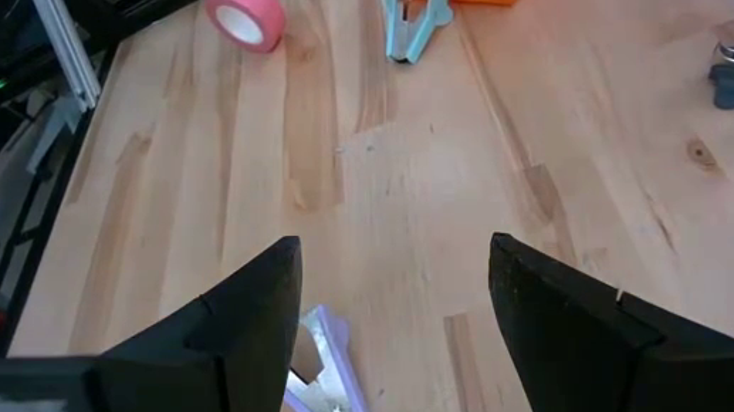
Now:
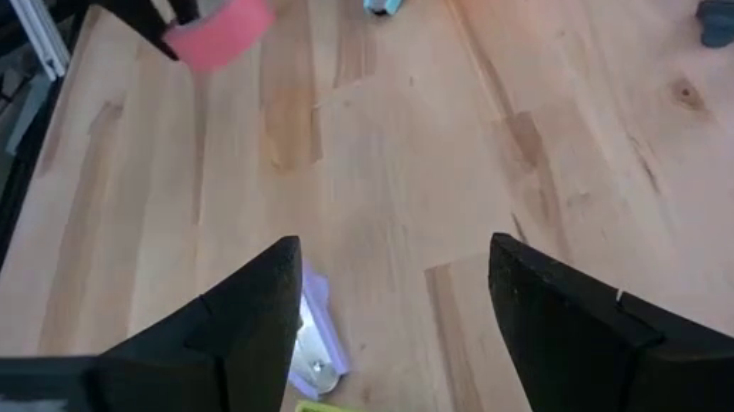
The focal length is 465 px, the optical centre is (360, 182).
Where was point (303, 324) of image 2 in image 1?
[324, 365]
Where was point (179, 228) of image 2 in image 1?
[203, 263]
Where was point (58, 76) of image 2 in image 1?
[89, 107]
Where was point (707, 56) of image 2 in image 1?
[720, 117]
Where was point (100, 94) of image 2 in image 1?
[128, 127]
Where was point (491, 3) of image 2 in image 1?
[510, 56]
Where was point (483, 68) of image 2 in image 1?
[501, 120]
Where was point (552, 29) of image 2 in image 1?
[569, 84]
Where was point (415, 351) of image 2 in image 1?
[433, 399]
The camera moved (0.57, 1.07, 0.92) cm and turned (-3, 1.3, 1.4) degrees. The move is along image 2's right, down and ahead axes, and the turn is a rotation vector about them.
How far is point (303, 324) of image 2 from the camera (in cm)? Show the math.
In image 1: (324, 365)
Lens distortion: small
Corrected for the turn = (324, 365) rotated by (3, -1.3, -1.4) degrees = (318, 339)
Disparity in x = 318 − 303 = 15 px
Pixels from centre = 318 − 360 = -42 px
Depth = (focal length × move right − pixels from centre × move ahead) ÷ disparity = (465 × 0.57 − (-42) × 0.92) ÷ 15 = (265.05 − (-38.64)) ÷ 15 = 303.69 ÷ 15 = 20.2 cm
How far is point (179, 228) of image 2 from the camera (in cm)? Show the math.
In image 1: (203, 263)
Lens distortion: small
Corrected for the turn = (203, 263) rotated by (3, -1.3, -1.4) degrees = (194, 243)
Disparity in x = 194 − 179 = 15 px
Pixels from centre = 194 − 360 = -166 px
Depth = (focal length × move right − pixels from centre × move ahead) ÷ disparity = (465 × 0.57 − (-166) × 0.92) ÷ 15 = (265.05 − (-152.72)) ÷ 15 = 417.77 ÷ 15 = 27.9 cm
